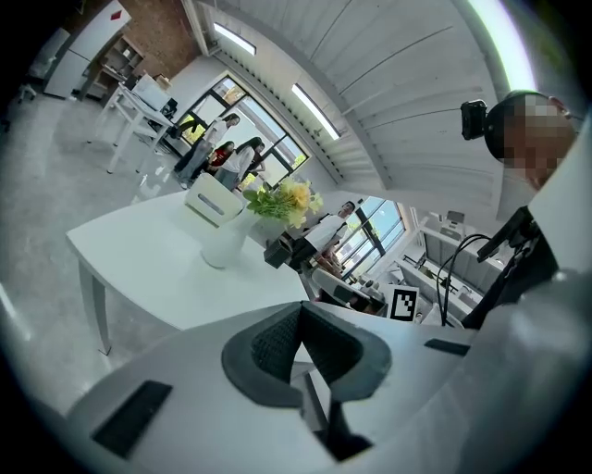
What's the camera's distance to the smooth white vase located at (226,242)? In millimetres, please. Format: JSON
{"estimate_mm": 348}

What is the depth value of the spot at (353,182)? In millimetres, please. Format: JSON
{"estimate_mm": 3692}

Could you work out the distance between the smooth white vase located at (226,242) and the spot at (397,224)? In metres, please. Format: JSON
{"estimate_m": 5.468}

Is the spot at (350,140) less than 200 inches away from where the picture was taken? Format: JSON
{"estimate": true}

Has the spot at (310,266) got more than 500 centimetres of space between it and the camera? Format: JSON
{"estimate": false}

